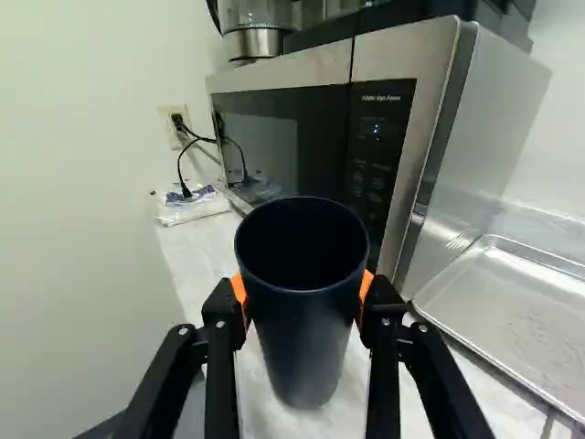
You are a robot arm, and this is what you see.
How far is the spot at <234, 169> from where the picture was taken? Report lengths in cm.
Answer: 51.0 cm.
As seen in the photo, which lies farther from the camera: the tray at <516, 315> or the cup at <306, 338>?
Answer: The tray.
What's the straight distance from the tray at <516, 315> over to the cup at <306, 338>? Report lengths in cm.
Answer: 37.9 cm.
